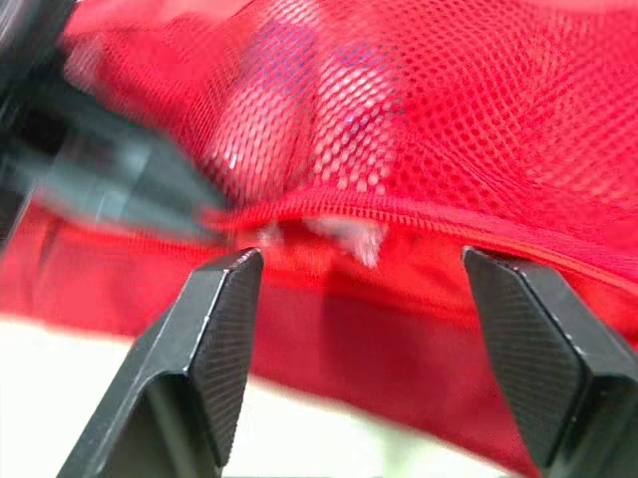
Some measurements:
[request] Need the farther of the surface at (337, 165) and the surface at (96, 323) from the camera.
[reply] the surface at (96, 323)
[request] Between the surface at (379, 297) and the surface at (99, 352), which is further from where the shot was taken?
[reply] the surface at (99, 352)
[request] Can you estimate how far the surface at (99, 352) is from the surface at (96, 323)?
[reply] 1.1 centimetres
